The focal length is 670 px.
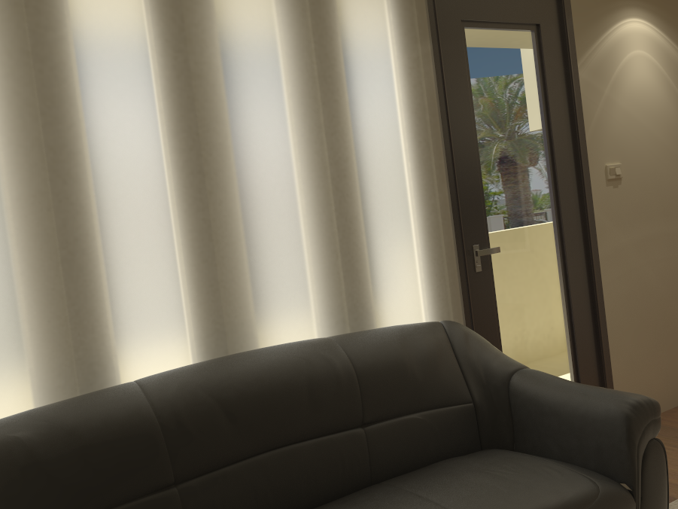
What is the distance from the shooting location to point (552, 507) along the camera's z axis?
6.49ft

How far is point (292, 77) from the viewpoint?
2.71 metres

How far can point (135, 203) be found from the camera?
2374 millimetres

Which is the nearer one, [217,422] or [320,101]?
[217,422]

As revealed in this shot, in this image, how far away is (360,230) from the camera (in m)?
2.86

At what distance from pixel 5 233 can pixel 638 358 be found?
332cm

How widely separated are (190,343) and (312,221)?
0.70m

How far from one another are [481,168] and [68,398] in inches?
84.7

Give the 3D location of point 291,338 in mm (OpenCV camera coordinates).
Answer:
(-191, 337, 2683)

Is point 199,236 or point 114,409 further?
point 199,236

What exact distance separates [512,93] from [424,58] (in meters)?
0.64

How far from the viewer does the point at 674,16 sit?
161 inches

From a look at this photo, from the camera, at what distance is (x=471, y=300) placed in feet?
10.6

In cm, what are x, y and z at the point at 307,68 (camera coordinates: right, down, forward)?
(-13, -77, 275)

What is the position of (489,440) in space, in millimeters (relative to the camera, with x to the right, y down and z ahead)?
(586, 722, 2615)

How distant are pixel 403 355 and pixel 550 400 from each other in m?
0.55

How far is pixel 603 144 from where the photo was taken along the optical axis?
12.2 ft

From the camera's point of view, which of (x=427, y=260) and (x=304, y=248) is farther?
(x=427, y=260)

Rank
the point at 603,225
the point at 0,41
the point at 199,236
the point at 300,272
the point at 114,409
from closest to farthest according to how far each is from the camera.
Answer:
the point at 114,409, the point at 0,41, the point at 199,236, the point at 300,272, the point at 603,225

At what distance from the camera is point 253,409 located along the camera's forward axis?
2.15m

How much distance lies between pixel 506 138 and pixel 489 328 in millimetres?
973

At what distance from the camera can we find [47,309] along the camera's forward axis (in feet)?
7.29

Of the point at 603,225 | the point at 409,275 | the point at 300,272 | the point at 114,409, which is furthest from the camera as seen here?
the point at 603,225
